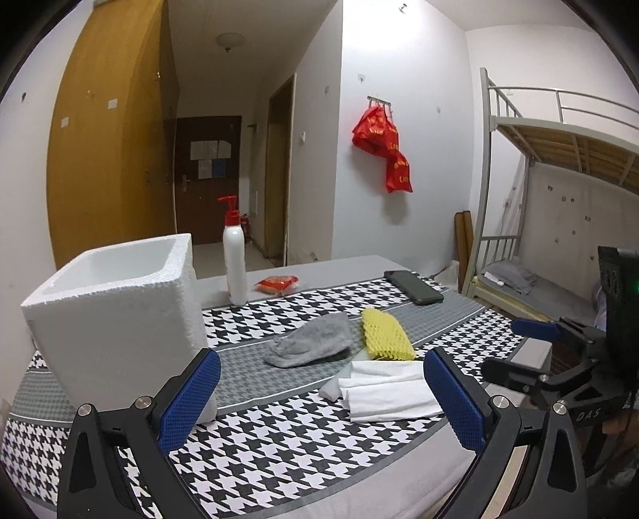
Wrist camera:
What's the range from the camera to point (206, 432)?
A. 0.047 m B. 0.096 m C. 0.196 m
C
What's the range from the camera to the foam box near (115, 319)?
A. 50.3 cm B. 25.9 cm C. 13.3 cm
C
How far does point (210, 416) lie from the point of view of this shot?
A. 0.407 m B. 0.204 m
B
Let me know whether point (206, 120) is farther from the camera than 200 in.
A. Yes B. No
B
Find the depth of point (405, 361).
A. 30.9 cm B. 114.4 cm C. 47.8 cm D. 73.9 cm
A
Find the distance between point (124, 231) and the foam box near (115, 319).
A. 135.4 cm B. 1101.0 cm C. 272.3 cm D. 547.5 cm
A
